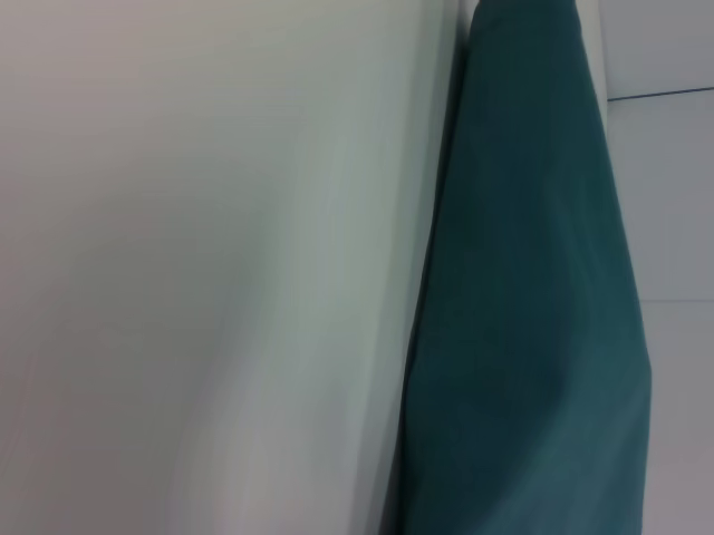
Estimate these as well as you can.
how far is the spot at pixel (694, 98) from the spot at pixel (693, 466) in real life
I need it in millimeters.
582 mm
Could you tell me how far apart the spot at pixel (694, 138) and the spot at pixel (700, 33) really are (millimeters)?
150 mm
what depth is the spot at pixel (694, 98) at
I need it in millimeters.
1065 mm
